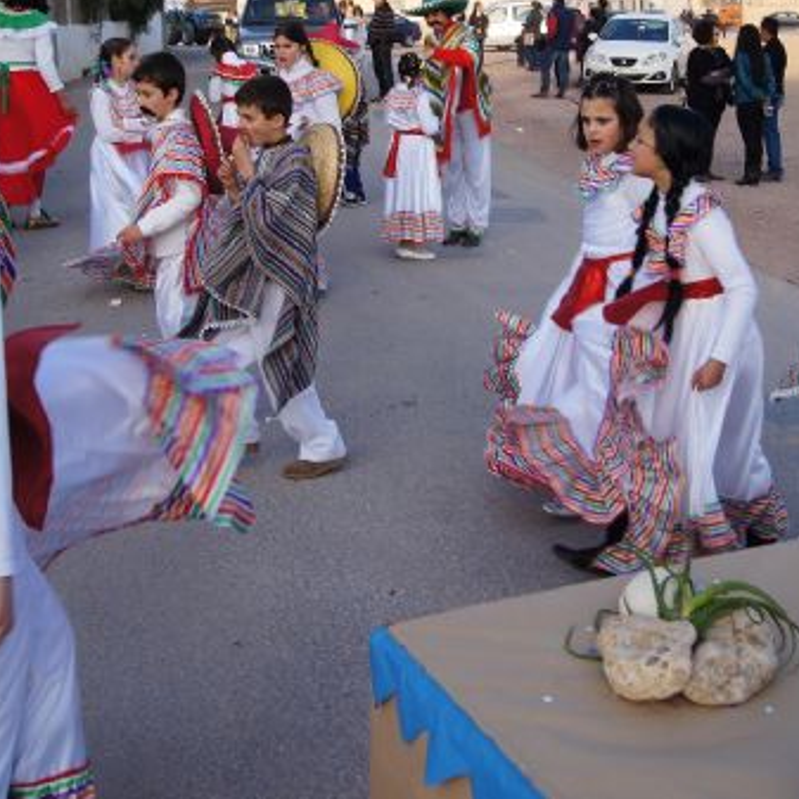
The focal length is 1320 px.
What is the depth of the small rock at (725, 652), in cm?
230.9
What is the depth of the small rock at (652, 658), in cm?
227.3
